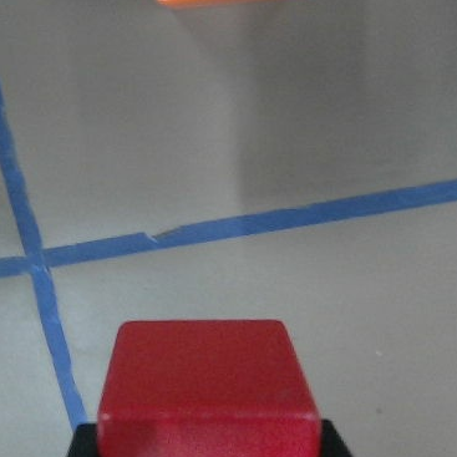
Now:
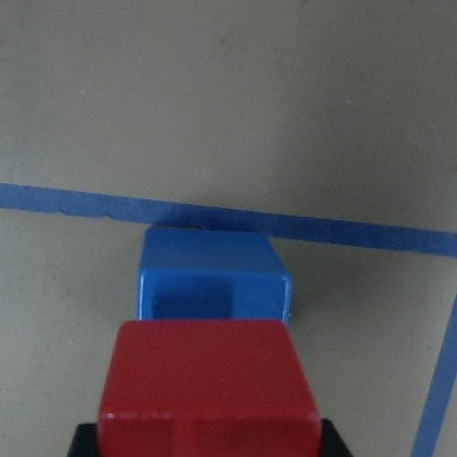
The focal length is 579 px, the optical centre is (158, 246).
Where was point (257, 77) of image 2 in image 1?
out of view
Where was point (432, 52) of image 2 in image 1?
out of view
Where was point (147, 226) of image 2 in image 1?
out of view
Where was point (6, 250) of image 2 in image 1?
out of view
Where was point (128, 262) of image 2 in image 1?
out of view
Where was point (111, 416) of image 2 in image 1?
moved
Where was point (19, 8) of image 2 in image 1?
out of view
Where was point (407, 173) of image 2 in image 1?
out of view
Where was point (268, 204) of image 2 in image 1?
out of view
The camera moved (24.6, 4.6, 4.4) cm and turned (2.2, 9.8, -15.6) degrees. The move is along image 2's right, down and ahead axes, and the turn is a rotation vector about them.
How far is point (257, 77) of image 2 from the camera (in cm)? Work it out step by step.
In image 1: out of view, so can't triangulate
Estimated depth ≈ 21.3 cm
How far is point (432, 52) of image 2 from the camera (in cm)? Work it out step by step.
In image 1: out of view, so can't triangulate
Estimated depth ≈ 21.0 cm
